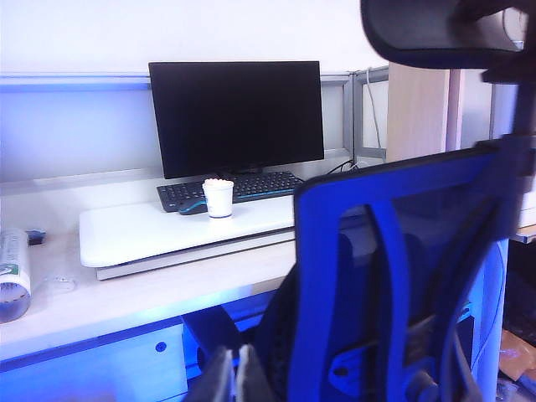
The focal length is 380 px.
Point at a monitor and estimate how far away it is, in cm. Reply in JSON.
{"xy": [237, 113], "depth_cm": 121.8}
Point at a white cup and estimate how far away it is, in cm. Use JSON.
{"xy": [219, 197], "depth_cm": 94.8}
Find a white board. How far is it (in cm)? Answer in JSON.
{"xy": [175, 226], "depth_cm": 92.9}
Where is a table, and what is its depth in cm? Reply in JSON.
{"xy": [126, 293], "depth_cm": 72.1}
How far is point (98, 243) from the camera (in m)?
0.838
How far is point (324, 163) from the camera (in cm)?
147.9
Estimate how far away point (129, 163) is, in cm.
121.6
